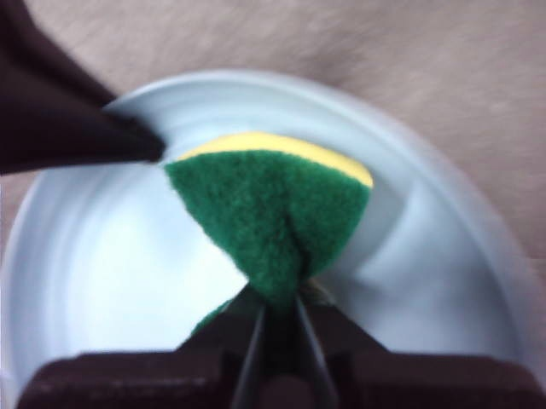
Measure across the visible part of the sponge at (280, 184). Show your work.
Physical span ~ 4.2 cm
Edge pixels: (218, 244), (321, 147)
Apparent span = sqrt((321 - 218)**2 + (244 - 147)**2) = 141 px
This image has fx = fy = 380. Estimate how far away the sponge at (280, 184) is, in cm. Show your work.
Distance from the camera = focal length * physical span / apparent span = 380 * 4.2 / 141 = 11.3 cm
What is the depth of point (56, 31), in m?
0.467
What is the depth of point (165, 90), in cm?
16.3
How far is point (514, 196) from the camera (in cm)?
29.5
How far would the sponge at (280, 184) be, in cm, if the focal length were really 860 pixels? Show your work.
Distance from the camera = focal length * physical span / apparent span = 860 * 4.2 / 141 = 25.6 cm
